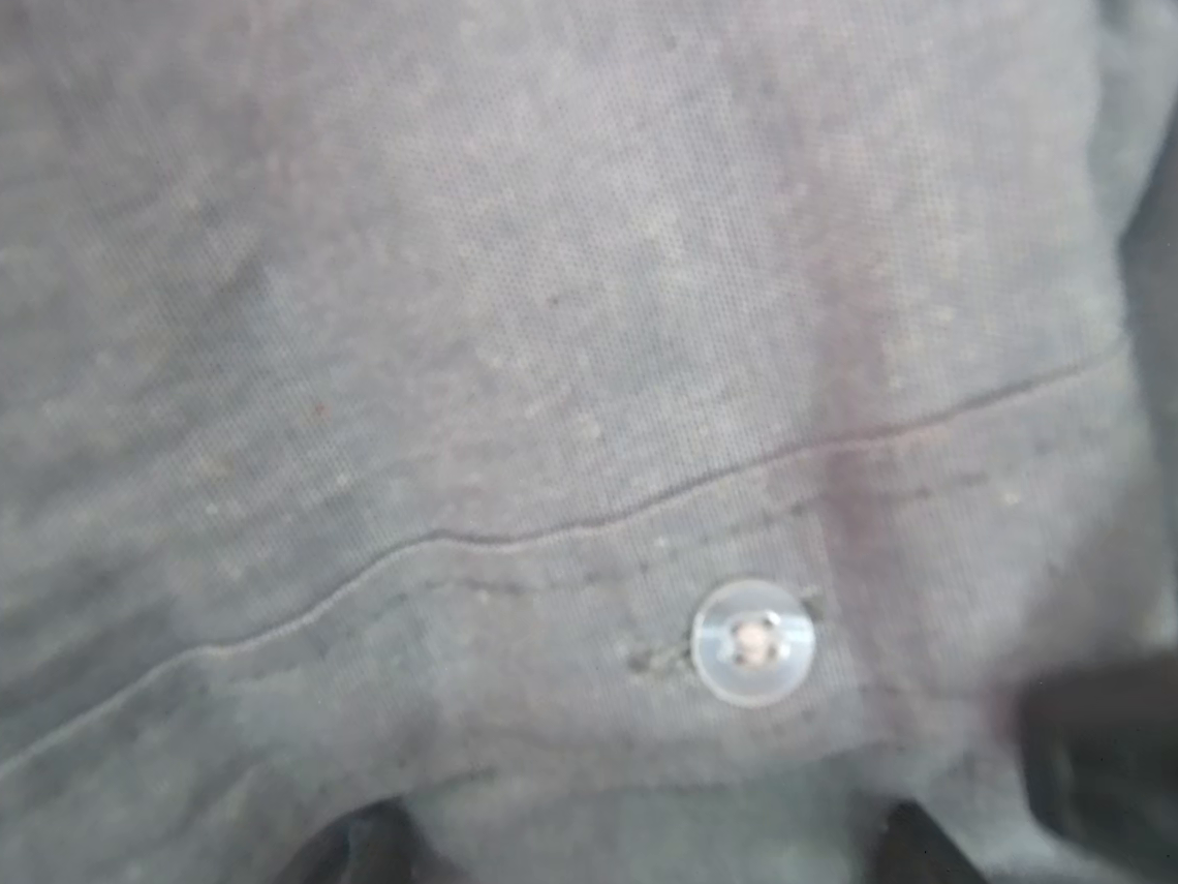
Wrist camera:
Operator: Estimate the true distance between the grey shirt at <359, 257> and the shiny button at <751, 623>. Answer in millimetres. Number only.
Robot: 55
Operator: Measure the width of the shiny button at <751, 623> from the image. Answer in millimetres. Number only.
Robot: 14
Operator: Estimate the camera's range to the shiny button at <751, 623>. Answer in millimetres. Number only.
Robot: 77
